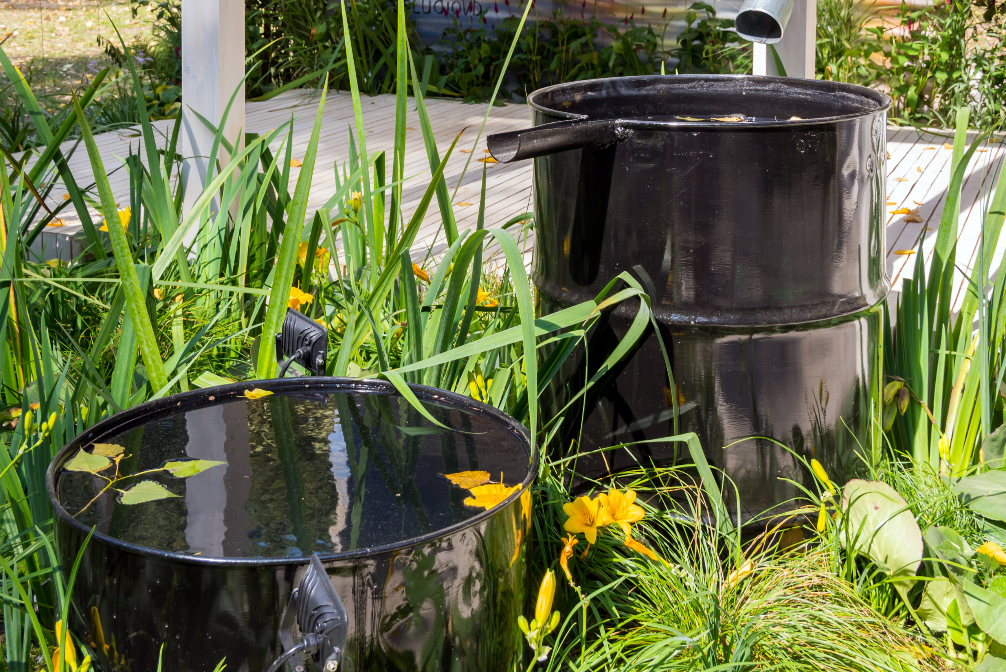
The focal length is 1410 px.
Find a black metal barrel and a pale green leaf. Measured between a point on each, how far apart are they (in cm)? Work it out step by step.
Black metal barrel: pixel (717, 266), depth ≈ 206.2 cm
Pale green leaf: pixel (190, 467), depth ≈ 173.4 cm
Difference in the image plane ≈ 74.7 cm
Depth difference = 206.2 - 173.4 = 32.8 cm
Total distance = √(difference in the image plane² + depth difference²) = √(74.7² + 32.8²) = 81.6 cm
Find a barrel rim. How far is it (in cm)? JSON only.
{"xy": [287, 388], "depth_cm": 195.4}
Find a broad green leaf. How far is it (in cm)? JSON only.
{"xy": [883, 529], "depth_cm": 207.1}
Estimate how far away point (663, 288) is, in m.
2.094
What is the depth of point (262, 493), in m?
1.693
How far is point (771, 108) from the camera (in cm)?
243.1
